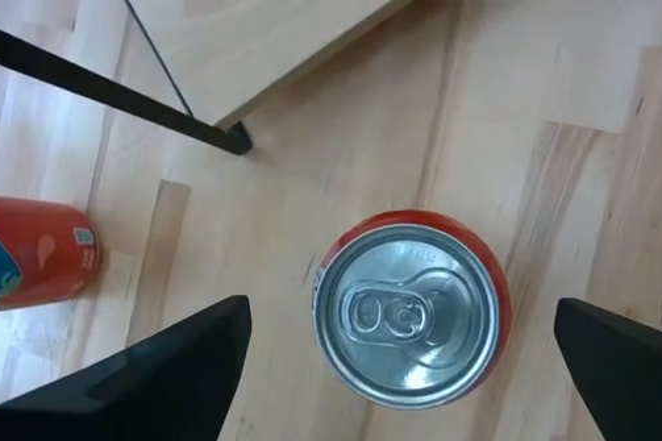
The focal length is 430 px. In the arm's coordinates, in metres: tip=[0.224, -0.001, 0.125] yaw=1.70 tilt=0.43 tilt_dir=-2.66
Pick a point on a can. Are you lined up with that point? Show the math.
Can: pixel (411, 312)
Going straight down, the gripper lands at: (408, 309)
Offset right in the picture ~ 0.001 m
Offset up in the picture ~ 0.000 m
Picture right, in the arm's axes = (cos(yaw), sin(yaw)) = (cos(1.70), sin(1.70)) = (-0.129, 0.992)
Picture up, in the arm's axes = (-sin(yaw), cos(yaw)) = (-0.992, -0.129)
Move = offset right * picture right + offset up * picture up = 0.001 * (-0.129, 0.992) + 0.000 * (-0.992, -0.129) = (0.000, 0.001) m
New position = tip + move = (0.224, -0.001) + (0.000, 0.001) = (0.224, 0.000) m
Distance to move = sqrt(0.000**2 + 0.001**2) = 0.001 m
Lined up (within 0.02 m)? 0.001 < 0.02, so yes
